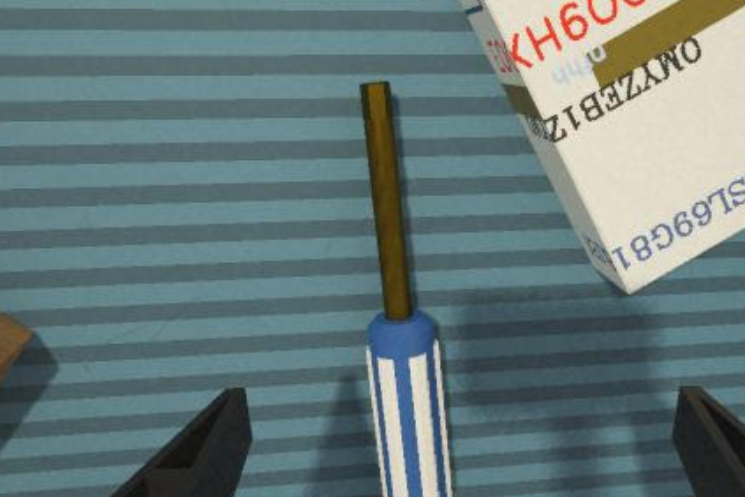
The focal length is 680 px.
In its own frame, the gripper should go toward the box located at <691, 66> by 0.064 metres to the right and 0.056 metres up.
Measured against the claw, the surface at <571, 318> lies right.
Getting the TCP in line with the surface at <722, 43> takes 0.072 metres to the right and 0.062 metres up.
